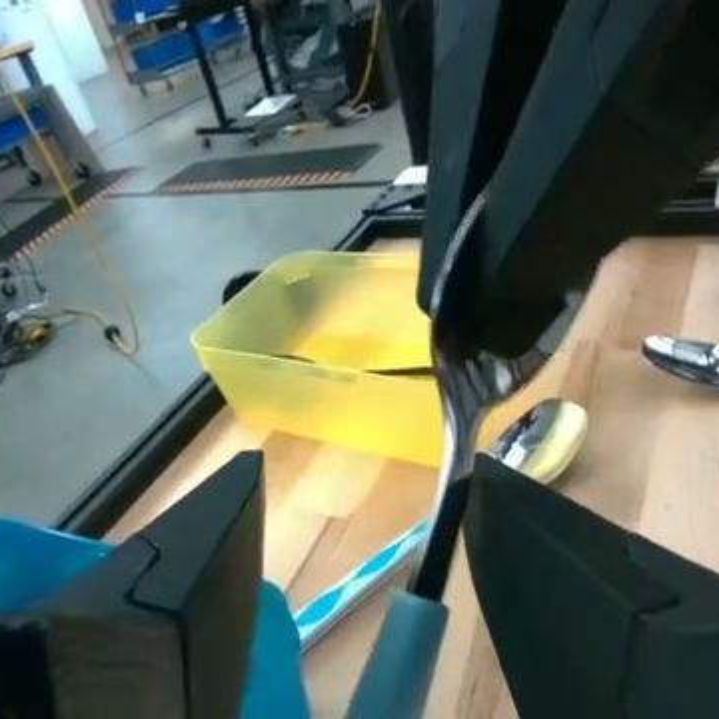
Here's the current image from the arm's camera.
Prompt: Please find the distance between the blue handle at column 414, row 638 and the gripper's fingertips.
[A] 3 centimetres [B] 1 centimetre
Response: [A] 3 centimetres

